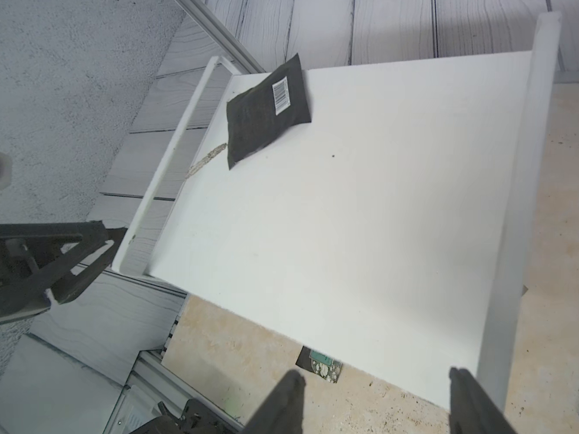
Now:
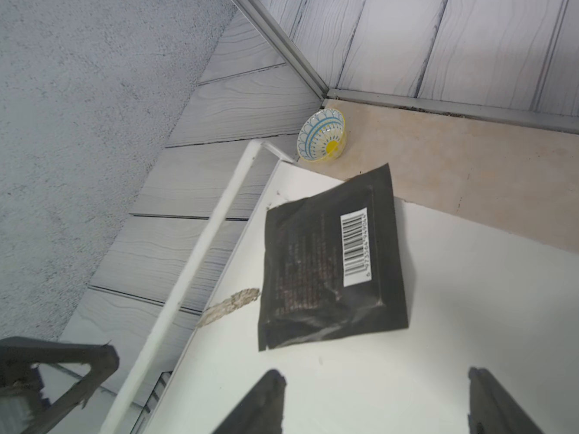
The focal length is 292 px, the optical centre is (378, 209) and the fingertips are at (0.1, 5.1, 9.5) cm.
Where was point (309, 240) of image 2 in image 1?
[254, 104]
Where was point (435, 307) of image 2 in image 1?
[327, 105]
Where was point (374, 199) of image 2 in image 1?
[290, 72]
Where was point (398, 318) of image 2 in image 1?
[305, 118]
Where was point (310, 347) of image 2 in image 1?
[260, 153]
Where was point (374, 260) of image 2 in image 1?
[291, 97]
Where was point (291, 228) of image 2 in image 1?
[243, 102]
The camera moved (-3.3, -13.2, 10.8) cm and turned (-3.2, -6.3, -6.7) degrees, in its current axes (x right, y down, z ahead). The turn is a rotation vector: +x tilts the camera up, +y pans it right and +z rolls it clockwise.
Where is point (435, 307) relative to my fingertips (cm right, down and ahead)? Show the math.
In image 1: (327, 105)
Lens distortion: small, but non-square pixels can throw off triangulation
Depth ~ 12.5 cm
Right of the camera ~ 2.5 cm
Down from the camera ~ 3.9 cm
Offset = (right, down, depth) - fingertips = (2.5, 3.9, 12.5) - (0.1, 5.1, 9.5) = (2.4, -1.2, 3.0) cm
If I closed now, would that point be between the fingertips? no
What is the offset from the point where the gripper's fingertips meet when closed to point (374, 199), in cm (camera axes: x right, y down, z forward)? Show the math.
In image 1: (290, 72)
Lens distortion: small, but non-square pixels can throw off triangulation
Depth ~ 15.1 cm
Right of the camera = (x - centre x) * depth / focal length = (374 - 378) * 15.1 / 292 = -0.2 cm
Down from the camera = (y - centre y) * depth / focal length = (199 - 209) * 15.1 / 292 = -0.5 cm
Offset = (right, down, depth) - fingertips = (-0.2, -0.5, 15.1) - (0.1, 5.1, 9.5) = (-0.3, -5.6, 5.6) cm
If I closed now, would that point be between the fingertips? no
